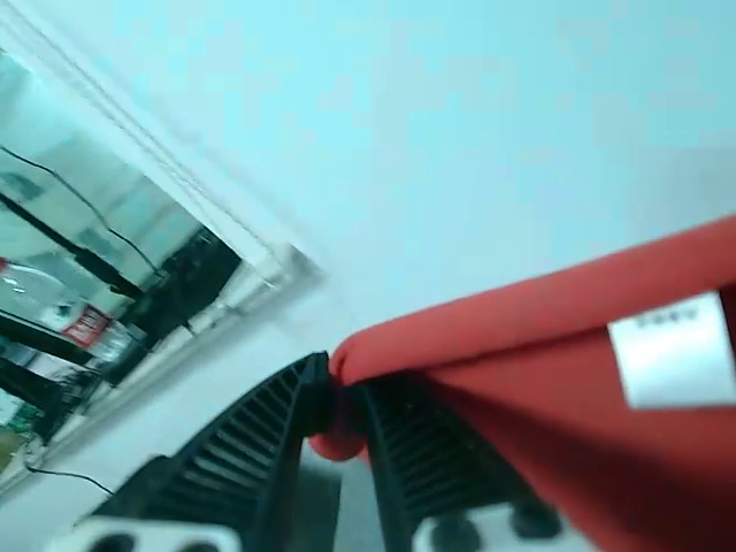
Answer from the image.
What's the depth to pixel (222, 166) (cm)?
59.2
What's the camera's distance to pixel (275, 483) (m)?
0.090
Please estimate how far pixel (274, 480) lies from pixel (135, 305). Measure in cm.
76.8
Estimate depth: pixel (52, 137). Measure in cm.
67.9
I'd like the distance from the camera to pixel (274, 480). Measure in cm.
9.0
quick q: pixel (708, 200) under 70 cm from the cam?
Yes.
